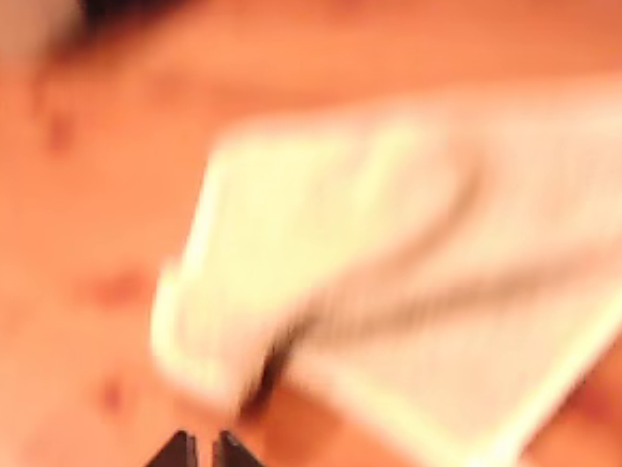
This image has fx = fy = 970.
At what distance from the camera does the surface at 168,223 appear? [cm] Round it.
About 61 centimetres.
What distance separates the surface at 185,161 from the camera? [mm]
About 658 millimetres.
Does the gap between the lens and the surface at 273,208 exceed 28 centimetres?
Yes.
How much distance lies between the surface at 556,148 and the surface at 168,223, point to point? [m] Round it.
About 0.23 metres.
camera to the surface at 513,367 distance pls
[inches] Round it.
About 18 inches.
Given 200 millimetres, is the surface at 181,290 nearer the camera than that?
No.
